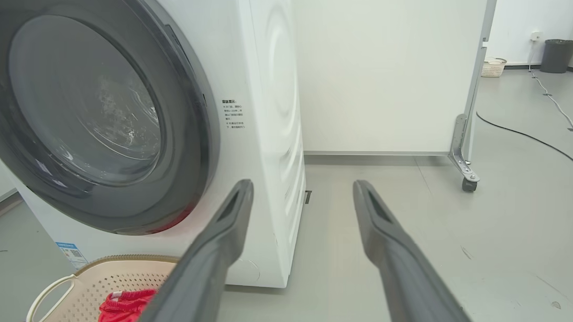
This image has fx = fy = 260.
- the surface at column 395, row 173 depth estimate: 102.7 cm
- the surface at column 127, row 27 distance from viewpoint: 31.2 cm
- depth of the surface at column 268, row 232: 49.9 cm
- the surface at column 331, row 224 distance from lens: 80.2 cm
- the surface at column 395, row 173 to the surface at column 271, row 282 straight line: 68.3 cm
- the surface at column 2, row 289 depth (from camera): 69.4 cm
